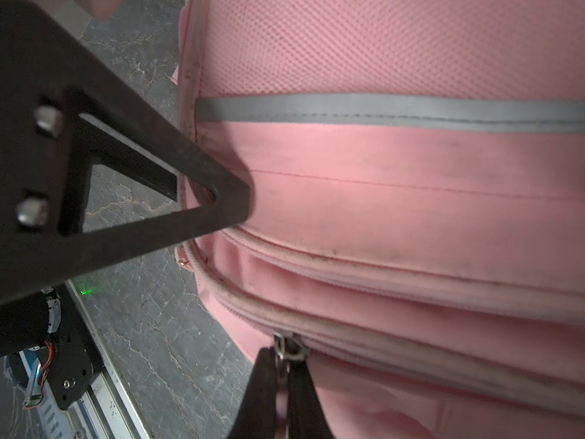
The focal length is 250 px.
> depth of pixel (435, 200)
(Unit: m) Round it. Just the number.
0.07
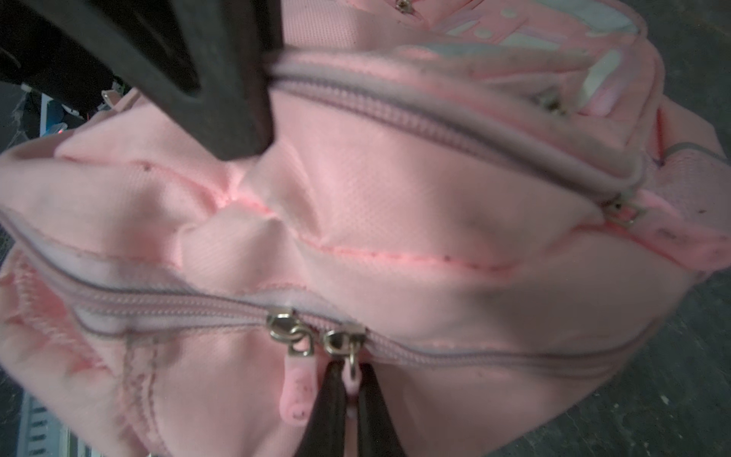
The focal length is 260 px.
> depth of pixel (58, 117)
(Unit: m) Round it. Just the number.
0.28
